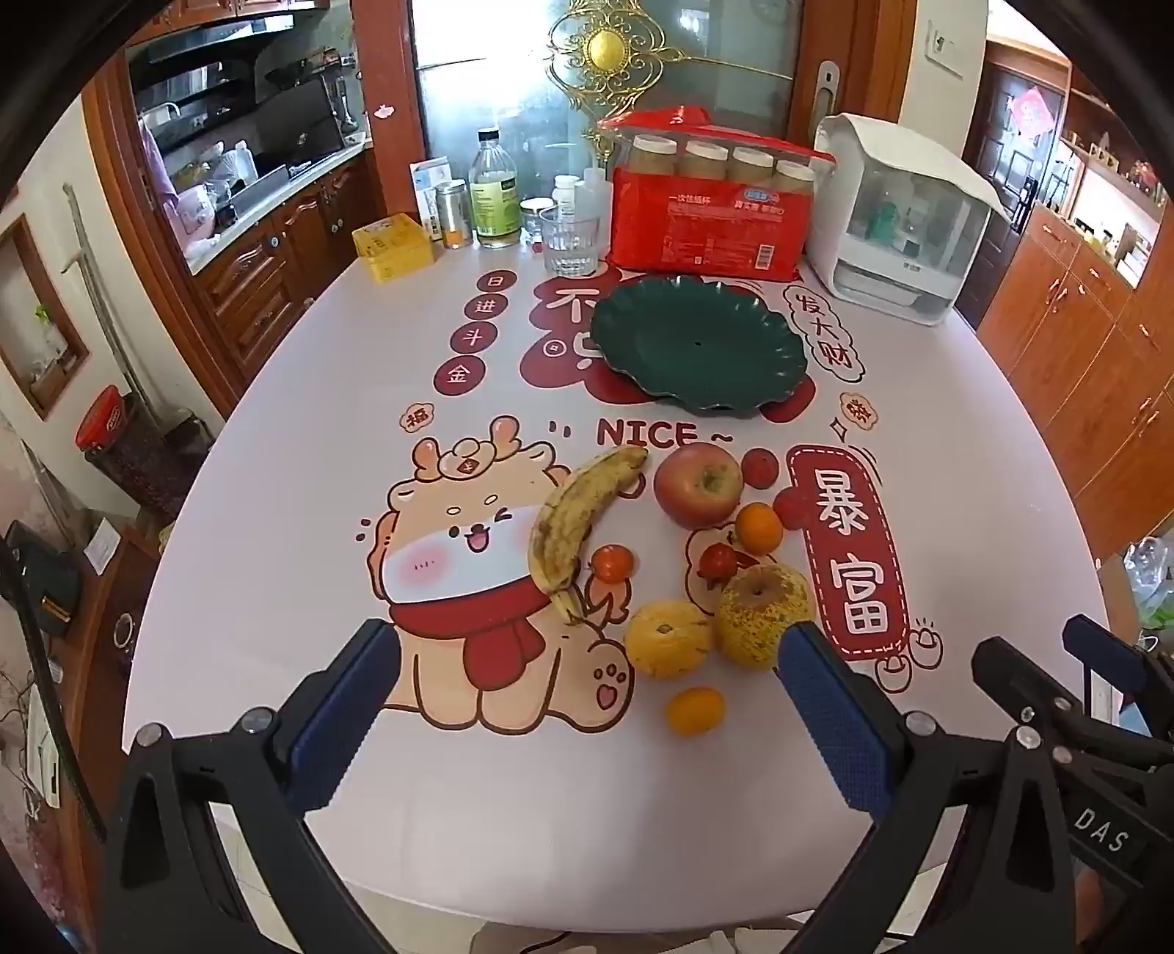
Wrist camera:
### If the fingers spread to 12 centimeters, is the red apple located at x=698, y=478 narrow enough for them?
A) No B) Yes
B) Yes

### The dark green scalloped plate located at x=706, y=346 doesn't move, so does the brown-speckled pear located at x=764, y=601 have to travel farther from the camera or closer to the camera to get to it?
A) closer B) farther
B) farther

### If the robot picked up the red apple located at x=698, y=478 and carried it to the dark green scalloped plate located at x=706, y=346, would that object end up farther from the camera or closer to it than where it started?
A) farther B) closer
A) farther

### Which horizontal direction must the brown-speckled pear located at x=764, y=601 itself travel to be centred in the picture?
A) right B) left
B) left

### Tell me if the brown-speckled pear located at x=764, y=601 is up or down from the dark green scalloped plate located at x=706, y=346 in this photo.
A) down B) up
A) down

